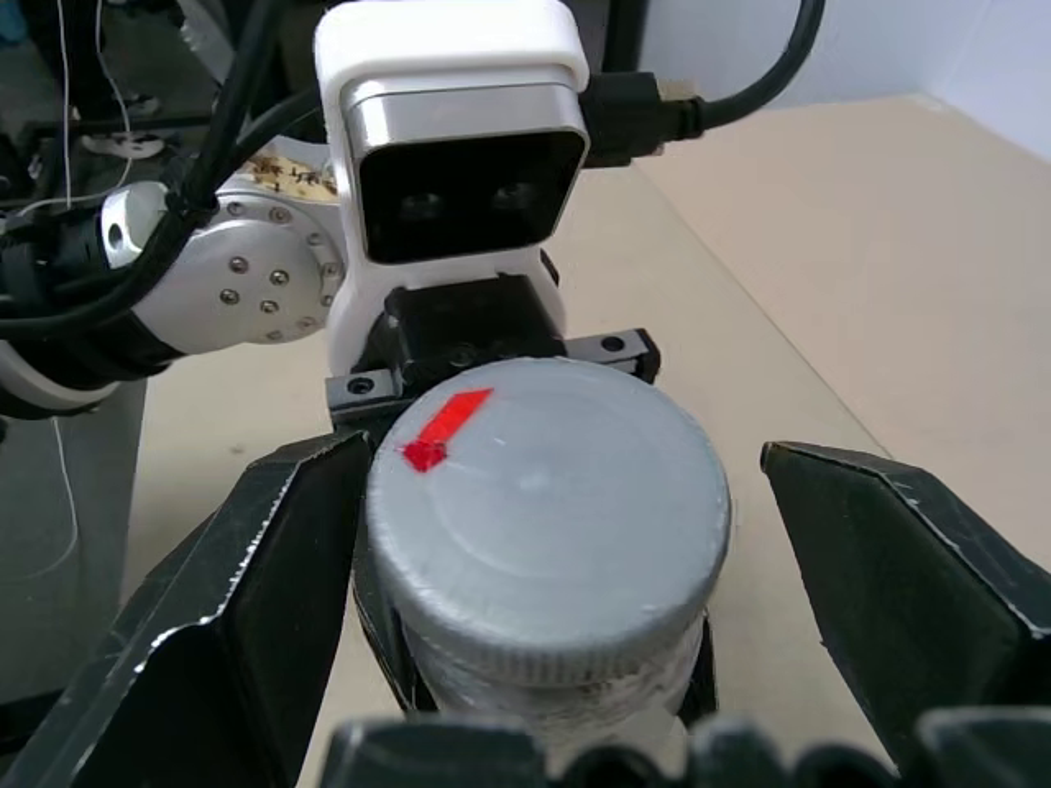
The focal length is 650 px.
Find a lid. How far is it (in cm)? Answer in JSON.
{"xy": [542, 501], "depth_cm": 8.2}
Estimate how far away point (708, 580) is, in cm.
7.9
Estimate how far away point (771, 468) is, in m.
0.10
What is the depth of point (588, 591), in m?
0.07
